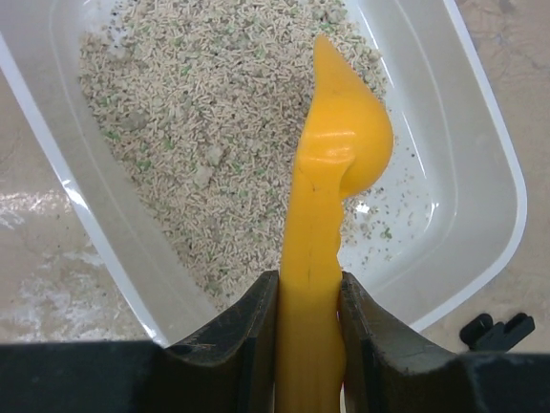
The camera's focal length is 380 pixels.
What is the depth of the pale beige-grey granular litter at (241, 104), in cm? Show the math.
Actual size ≈ 22.1 cm
Edges: (134, 182), (353, 25)
Apparent size = sqrt((353 - 134)^2 + (182 - 25)^2) = 269 px
Distance from the camera = focal length * actual size / apparent size = 380 * 22.1 / 269 = 31.2 cm
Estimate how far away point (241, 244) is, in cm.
30.0
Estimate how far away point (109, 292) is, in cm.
29.2
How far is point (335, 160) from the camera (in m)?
0.16
